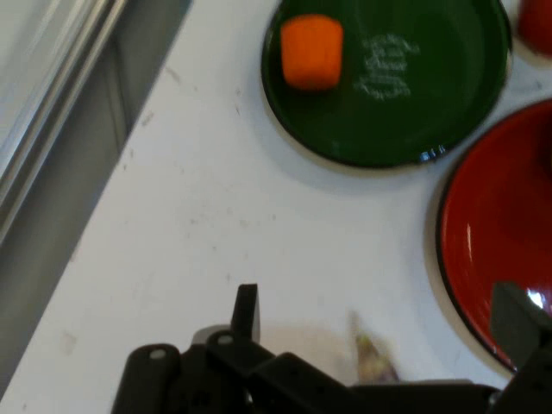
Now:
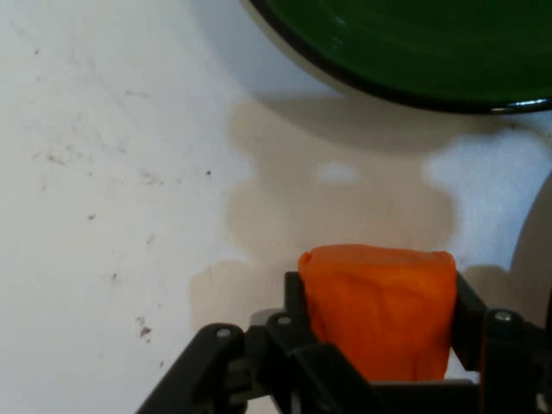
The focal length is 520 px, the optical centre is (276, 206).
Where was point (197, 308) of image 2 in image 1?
[274, 284]
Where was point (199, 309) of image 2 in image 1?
[275, 284]
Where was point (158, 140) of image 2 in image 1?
[247, 204]
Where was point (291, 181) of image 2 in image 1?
[315, 214]
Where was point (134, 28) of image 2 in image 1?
[232, 156]
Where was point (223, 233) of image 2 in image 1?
[284, 244]
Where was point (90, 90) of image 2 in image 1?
[211, 186]
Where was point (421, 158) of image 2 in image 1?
[374, 195]
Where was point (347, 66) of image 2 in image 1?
[335, 157]
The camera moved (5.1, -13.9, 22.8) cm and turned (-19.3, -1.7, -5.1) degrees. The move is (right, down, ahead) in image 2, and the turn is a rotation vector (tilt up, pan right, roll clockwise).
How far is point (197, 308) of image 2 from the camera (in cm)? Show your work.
In image 1: (274, 284)
Lens distortion: small
Without the rotation = (274, 284) rotated by (19.3, 1.7, 5.1) degrees = (291, 108)
Parallax in y = 108 - 308 = -200 px
Pixels from centre = 108 - 206 = -98 px
Depth = (focal length * move down - pixels from centre * move ahead) / parallax = (520 * (-13.9) - (-98) * 22.8) / (-200) = (-7228 - (-2234.4)) / (-200) = -4993.6 / (-200) = 25.0 cm
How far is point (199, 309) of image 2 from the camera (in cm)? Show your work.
In image 1: (275, 284)
Lens distortion: small
Without the rotation = (275, 284) rotated by (19.3, 1.7, 5.1) degrees = (292, 108)
Parallax in y = 108 - 309 = -201 px
Pixels from centre = 108 - 206 = -98 px
Depth = (focal length * move down - pixels from centre * move ahead) / parallax = (520 * (-13.9) - (-98) * 22.8) / (-201) = (-7228 - (-2234.4)) / (-201) = -4993.6 / (-201) = 24.8 cm
